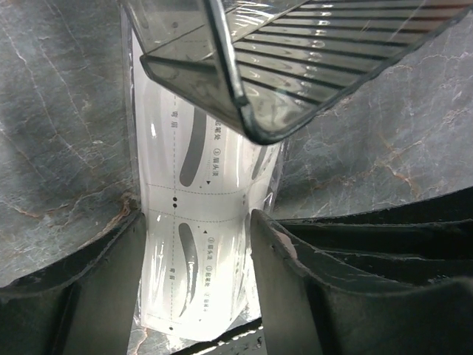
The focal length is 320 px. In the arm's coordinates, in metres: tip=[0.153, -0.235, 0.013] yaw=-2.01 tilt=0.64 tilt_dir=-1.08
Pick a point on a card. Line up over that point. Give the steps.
Card: pixel (206, 171)
Where the gripper would land: (193, 216)
Gap right in the image ~ 0.006 m
Gap up in the image ~ 0.023 m
Image right, in the arm's axes = (cos(yaw), sin(yaw)) = (cos(-2.01), sin(-2.01)) = (-0.425, -0.905)
Image up, in the arm's axes = (-sin(yaw), cos(yaw)) = (0.905, -0.425)
Move = gap right * image right + gap up * image up = 0.006 * (-0.425, -0.905) + 0.023 * (0.905, -0.425) = (0.018, -0.015) m
Target = tip + move = (0.153, -0.235) + (0.018, -0.015) = (0.171, -0.250) m
Distance to move = sqrt(0.018**2 + (-0.015)**2) = 0.023 m
Lined up to begin with (within 0.02 m)? 0.023 >= 0.02, so no
